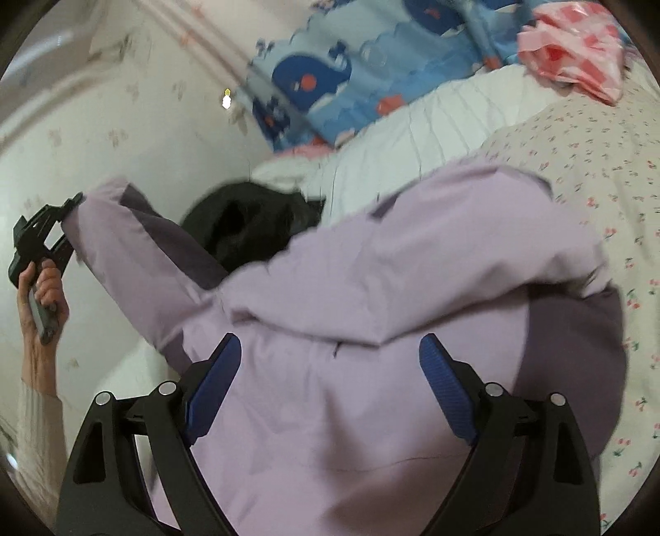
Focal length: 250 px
Query: Nearer to camera: the black garment seen at (x=248, y=226), or point (x=219, y=86)?
Result: the black garment seen at (x=248, y=226)
Query: Estimate how far the whale-print quilt seen at (x=350, y=70) lies from the black garment seen at (x=248, y=226) in the physical scene.
Result: roughly 65.7 centimeters
Query: Point (x=364, y=103) vs point (x=363, y=195): is the first one nearer the camera? True or false?
Result: false
